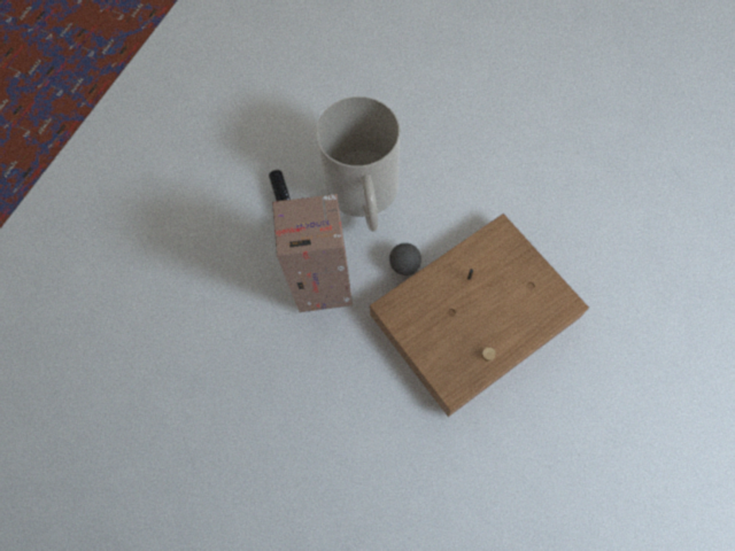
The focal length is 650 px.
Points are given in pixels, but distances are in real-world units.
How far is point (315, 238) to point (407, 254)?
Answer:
5.5 inches
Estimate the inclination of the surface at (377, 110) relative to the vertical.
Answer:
0 degrees
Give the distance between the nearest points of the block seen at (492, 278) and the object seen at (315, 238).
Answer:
0.8 inches
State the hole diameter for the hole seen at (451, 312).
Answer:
0.3 inches
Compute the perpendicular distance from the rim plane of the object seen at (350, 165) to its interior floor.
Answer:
3.7 inches
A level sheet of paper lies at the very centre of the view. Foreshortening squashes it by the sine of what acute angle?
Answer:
68 degrees
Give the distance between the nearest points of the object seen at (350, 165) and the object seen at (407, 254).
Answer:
1.0 inches
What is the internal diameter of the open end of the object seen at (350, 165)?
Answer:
3.1 inches
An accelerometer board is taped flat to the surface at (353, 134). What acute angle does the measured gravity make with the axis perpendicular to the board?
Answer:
90 degrees
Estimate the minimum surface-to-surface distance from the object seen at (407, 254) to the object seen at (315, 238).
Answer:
1.7 inches
